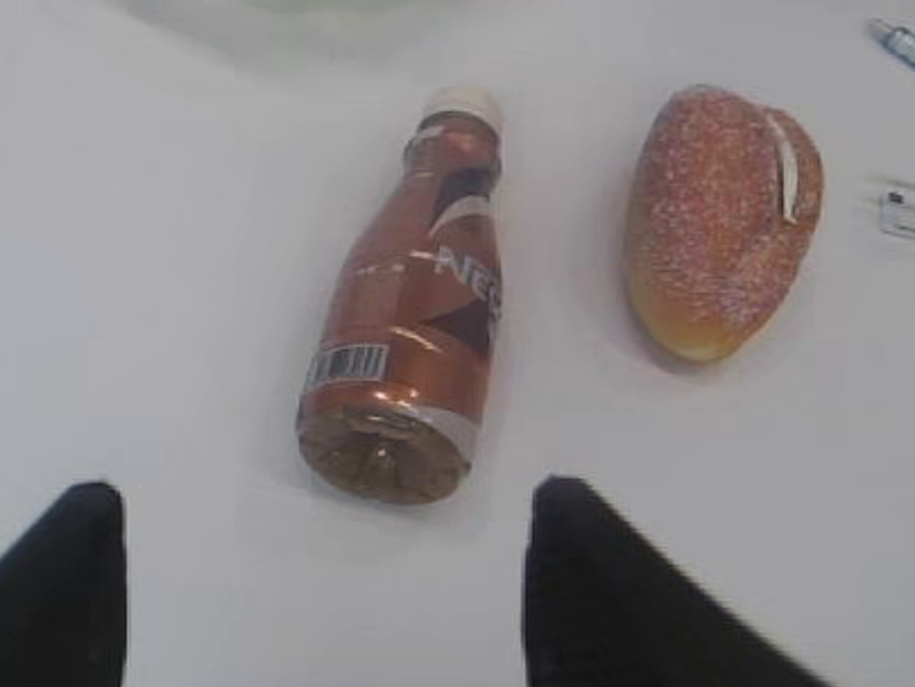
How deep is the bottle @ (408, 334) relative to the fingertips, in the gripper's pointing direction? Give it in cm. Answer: Looking down the gripper's axis, the fingertips are behind the bottle @ (408, 334) by 21.3 centimetres.
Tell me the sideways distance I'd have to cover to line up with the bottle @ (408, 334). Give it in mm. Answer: Laterally, the bottle @ (408, 334) lies away from the gripper tips by 28 millimetres to the right.
